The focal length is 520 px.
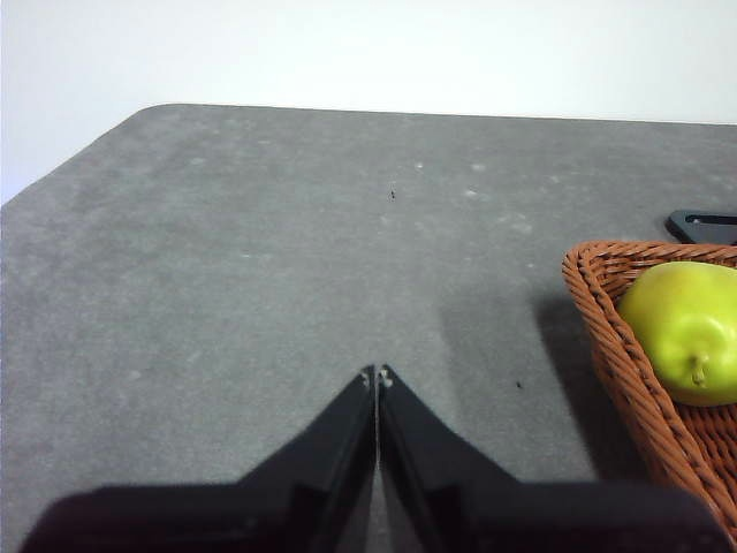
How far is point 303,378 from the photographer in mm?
295

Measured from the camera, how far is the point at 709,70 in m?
0.71

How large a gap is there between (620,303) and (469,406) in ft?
0.31

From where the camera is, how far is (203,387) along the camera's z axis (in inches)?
11.28

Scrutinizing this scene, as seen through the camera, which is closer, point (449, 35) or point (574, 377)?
point (574, 377)

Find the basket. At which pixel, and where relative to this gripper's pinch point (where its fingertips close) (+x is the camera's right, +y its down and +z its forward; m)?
(628, 347), offset (0.110, 0.004, 0.097)

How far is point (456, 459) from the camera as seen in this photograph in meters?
0.09

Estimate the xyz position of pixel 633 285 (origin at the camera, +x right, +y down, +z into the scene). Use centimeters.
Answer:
(13.3, 0.4, 27.3)

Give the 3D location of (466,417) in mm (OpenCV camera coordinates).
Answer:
(47, 74, 277)

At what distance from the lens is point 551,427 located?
274 millimetres

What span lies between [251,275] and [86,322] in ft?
0.35

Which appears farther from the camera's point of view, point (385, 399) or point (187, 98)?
point (187, 98)

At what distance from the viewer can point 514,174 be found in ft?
1.85

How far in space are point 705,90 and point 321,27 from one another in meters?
0.53

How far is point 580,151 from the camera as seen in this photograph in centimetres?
63.4

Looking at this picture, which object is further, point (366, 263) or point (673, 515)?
point (366, 263)

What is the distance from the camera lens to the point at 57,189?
0.49 meters
